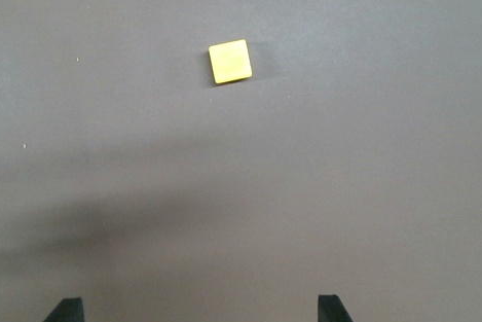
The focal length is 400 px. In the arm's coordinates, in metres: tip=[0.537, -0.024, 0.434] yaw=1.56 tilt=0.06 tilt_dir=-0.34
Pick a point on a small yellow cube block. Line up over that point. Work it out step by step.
Small yellow cube block: pixel (230, 59)
Going straight down, the gripper lands at: (223, 147)
Gap right in the image: about 0.013 m
Gap up in the image: about 0.125 m
Image right, in the arm's axes = (cos(yaw), sin(yaw)) = (cos(1.56), sin(1.56)) = (0.011, 1.000)
Image up, in the arm's axes = (-sin(yaw), cos(yaw)) = (-1.000, 0.011)
Move = gap right * image right + gap up * image up = 0.013 * (0.011, 1.000) + 0.125 * (-1.000, 0.011) = (-0.125, 0.014) m
New position = tip + move = (0.537, -0.024) + (-0.125, 0.014) = (0.412, -0.010) m
Length of the move = sqrt((-0.125)^2 + 0.014^2) = 0.126 m
Lined up before the move (within 0.02 m)? 0.126 >= 0.02, so no
